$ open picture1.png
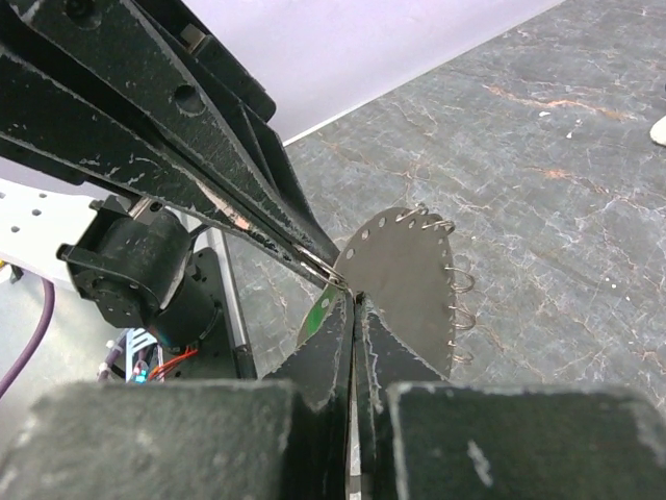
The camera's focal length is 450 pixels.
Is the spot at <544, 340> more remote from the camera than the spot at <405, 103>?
No.
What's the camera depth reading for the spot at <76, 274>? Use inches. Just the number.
13
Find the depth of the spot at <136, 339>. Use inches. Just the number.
19
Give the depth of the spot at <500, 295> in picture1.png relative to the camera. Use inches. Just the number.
14
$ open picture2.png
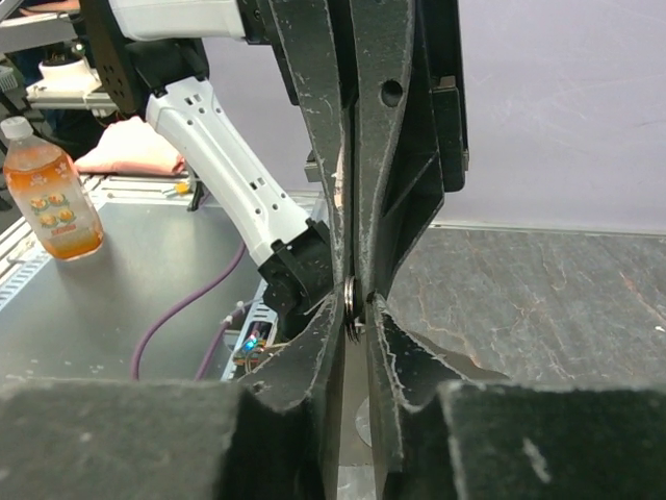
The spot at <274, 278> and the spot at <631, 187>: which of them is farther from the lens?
spot at <631, 187>
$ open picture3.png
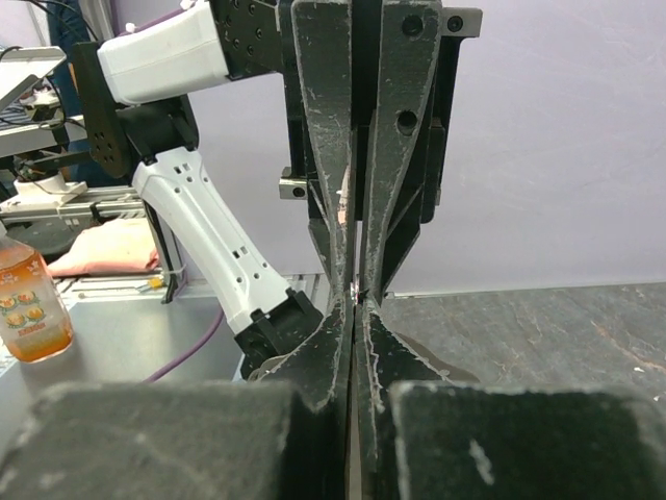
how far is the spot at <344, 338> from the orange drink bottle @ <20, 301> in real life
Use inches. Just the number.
26
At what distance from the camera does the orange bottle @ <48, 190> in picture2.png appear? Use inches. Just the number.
24
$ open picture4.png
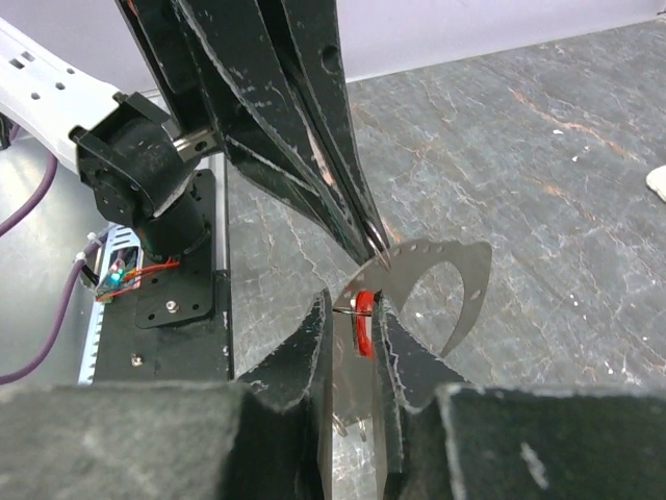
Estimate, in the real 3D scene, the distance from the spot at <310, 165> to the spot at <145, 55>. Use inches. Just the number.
3
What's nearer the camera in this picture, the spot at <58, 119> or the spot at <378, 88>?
spot at <58, 119>
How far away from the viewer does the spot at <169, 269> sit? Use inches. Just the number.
17
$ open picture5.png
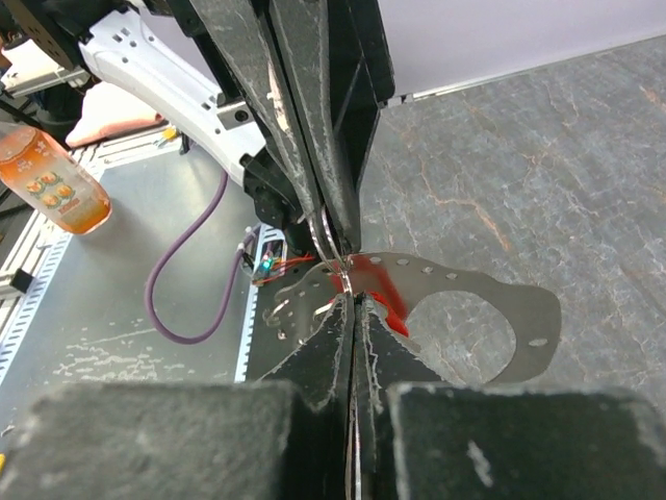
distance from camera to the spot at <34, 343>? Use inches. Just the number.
24
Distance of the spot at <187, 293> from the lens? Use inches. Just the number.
23
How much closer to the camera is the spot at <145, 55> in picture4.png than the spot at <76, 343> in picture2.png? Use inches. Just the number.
16
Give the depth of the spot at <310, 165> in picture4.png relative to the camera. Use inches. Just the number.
6
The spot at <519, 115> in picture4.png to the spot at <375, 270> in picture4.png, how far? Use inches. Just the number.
17
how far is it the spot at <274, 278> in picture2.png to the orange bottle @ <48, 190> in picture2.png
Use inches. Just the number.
15
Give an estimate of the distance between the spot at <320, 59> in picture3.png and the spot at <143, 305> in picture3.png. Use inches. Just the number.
28
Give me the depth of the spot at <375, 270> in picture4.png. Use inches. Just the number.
7
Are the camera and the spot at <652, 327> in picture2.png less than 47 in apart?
Yes.
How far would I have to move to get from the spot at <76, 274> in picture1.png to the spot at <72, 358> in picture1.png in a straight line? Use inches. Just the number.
8
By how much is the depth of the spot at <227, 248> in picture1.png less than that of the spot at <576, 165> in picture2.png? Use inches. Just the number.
6
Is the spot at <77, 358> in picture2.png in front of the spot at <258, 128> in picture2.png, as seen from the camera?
Yes.
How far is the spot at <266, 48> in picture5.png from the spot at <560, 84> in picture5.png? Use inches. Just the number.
22
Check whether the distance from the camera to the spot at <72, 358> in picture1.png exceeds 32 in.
No.
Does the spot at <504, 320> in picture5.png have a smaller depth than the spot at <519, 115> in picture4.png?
Yes.
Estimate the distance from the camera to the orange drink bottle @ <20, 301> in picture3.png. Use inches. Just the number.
24
